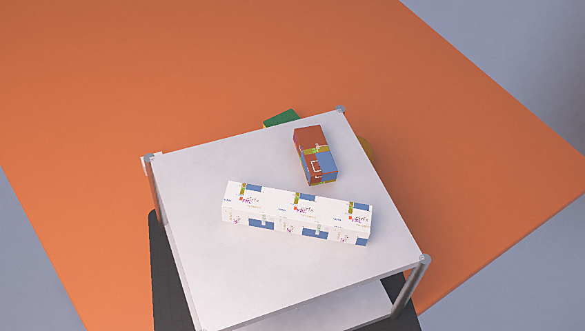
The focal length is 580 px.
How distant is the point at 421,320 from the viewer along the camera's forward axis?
177.5cm

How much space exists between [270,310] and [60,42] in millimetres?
858

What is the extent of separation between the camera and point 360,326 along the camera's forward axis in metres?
0.939

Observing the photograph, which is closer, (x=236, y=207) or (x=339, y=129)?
(x=236, y=207)

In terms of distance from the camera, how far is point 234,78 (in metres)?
1.251

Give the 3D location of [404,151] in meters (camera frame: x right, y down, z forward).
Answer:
(0.225, -0.028, 1.167)

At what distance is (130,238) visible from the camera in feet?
3.320

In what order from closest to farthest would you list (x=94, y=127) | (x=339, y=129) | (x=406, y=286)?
(x=406, y=286), (x=339, y=129), (x=94, y=127)

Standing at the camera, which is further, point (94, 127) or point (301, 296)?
point (94, 127)

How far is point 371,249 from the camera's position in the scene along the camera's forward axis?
0.797 metres

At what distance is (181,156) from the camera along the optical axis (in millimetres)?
866

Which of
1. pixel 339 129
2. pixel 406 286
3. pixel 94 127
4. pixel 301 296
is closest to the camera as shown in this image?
pixel 301 296

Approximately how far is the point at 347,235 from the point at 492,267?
4.197 ft

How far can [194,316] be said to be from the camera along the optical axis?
91.8 cm

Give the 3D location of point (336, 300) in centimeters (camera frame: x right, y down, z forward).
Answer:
(7.3, 22.1, 95.1)

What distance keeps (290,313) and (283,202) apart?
0.781 ft

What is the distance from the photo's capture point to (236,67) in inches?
50.04

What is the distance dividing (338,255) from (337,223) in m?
0.048

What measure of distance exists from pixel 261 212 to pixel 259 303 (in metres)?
0.117

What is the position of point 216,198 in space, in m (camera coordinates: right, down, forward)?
(-0.108, 0.047, 0.828)

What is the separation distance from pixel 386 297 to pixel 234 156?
0.346 meters

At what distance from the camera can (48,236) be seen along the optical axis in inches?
39.48
